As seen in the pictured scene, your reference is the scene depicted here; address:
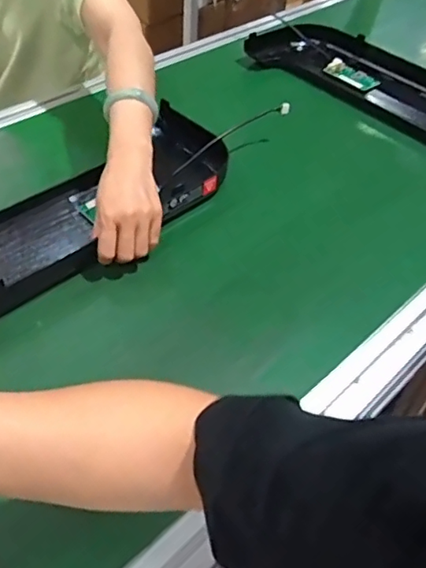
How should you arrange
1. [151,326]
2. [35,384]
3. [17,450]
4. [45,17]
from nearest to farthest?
[17,450], [35,384], [151,326], [45,17]

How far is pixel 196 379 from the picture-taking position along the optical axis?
0.634 metres

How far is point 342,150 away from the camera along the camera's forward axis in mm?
917

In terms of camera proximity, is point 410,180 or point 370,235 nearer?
point 410,180

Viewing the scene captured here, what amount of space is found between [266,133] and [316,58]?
0.532 feet

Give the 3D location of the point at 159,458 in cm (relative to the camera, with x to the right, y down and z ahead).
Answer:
(-3.3, 10.4, 34.0)

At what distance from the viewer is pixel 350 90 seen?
0.931m

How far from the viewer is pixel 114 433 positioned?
0.334 m

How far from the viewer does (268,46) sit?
103.8cm

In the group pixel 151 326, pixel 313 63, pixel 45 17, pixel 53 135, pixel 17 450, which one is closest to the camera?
pixel 17 450

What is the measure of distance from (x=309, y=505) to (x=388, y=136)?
727mm

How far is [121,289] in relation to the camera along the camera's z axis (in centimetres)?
61.0

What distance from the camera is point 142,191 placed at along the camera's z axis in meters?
0.596

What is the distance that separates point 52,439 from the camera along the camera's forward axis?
328 millimetres

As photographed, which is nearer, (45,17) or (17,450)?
(17,450)

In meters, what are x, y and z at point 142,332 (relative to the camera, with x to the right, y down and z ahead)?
(-0.079, 0.052, 0.613)

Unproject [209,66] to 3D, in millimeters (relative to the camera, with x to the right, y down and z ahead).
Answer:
(-7, -395, 957)

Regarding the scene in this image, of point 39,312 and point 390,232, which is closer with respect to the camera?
point 39,312

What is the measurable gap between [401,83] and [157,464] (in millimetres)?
860

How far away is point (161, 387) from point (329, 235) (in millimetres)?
742

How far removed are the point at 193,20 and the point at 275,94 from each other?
1307 mm

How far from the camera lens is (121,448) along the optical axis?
0.335 m

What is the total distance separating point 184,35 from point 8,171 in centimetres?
160.7
